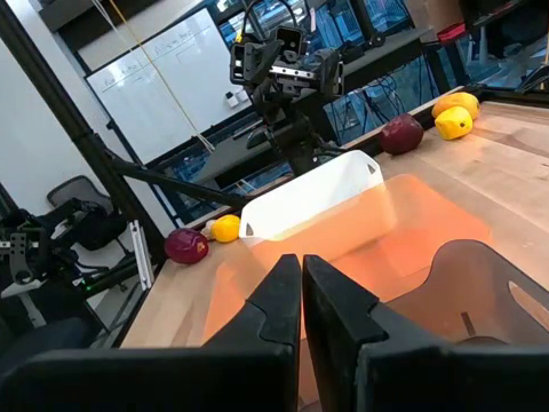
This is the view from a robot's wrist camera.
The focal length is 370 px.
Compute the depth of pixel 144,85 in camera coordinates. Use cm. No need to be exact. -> Looks like 327 centimetres.
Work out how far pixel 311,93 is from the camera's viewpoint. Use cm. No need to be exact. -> It's about 62 centimetres away.
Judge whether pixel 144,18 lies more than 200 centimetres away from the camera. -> yep
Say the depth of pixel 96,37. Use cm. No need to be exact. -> Around 314 centimetres.
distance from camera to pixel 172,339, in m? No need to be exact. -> 0.49 metres from the camera.
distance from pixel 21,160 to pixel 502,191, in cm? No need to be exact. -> Roughly 295 centimetres.
